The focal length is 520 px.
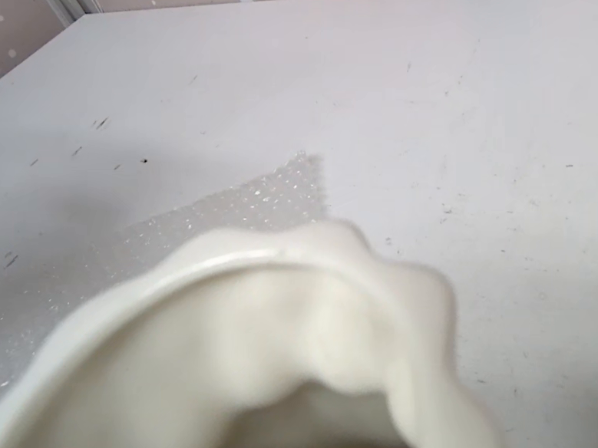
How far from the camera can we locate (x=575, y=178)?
27.7cm

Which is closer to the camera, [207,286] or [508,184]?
[207,286]

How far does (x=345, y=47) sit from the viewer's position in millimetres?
477

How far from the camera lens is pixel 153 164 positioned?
0.453 meters

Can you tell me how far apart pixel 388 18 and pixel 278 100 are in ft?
0.448

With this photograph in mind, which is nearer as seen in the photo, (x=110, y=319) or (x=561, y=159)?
(x=110, y=319)

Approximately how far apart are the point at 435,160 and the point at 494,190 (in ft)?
0.166

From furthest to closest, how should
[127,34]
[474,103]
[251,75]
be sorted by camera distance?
[127,34], [251,75], [474,103]

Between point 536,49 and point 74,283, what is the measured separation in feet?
1.197

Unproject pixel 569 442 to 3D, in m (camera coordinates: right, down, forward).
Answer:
(0.110, 0.083, 0.194)

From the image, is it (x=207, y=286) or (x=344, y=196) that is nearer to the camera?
(x=207, y=286)

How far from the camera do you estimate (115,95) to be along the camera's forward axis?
568mm

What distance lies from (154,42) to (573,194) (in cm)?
50.6

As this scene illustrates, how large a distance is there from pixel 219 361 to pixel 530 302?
0.210 metres

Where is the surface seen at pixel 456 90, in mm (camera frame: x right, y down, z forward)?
(120, -96, 375)

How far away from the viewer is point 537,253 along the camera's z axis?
255 millimetres

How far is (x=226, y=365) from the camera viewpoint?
0.234 ft

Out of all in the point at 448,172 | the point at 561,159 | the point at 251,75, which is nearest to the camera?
the point at 561,159

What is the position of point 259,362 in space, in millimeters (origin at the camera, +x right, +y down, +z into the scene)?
(-4, 17, 72)

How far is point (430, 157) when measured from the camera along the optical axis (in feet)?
1.101

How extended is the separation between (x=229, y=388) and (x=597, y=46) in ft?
1.279

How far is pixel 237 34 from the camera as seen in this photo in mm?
577

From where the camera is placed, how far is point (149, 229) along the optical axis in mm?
398
